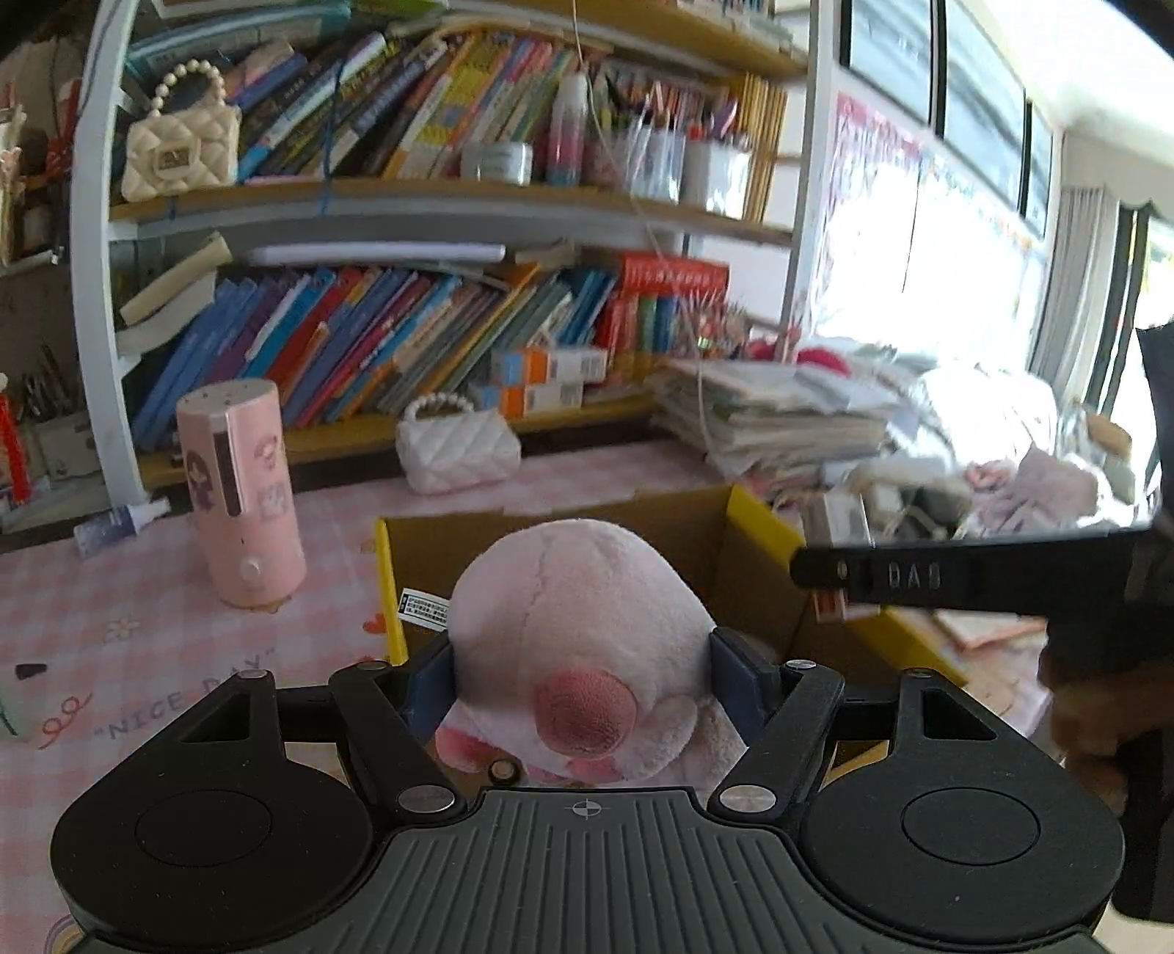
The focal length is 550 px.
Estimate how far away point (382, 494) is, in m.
0.56
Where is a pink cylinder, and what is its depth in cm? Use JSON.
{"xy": [239, 492], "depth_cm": 32.8}
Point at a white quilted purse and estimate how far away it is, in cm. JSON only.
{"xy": [457, 445], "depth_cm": 56.7}
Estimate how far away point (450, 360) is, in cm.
66.4
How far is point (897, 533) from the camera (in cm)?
55.0
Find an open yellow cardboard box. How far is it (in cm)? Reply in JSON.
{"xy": [756, 529], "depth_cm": 35.2}
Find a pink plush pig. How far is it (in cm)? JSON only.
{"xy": [580, 624], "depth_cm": 11.5}
